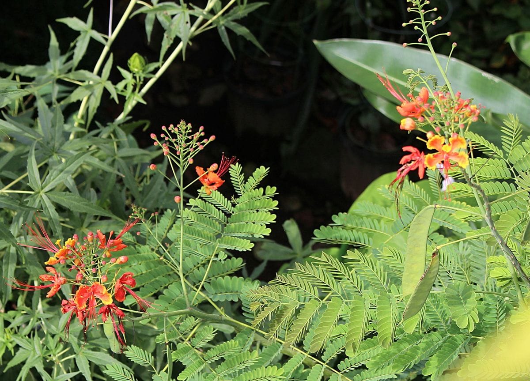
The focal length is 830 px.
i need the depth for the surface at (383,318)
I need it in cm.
That's 80.0 cm.
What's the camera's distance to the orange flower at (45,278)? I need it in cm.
Approximately 87.9 cm.
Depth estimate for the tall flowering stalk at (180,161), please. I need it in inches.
It's roughly 34.8 in from the lens.
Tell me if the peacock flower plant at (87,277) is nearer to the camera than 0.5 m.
No
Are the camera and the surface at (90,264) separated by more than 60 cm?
Yes
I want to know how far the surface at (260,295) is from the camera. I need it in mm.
860 mm, roughly.
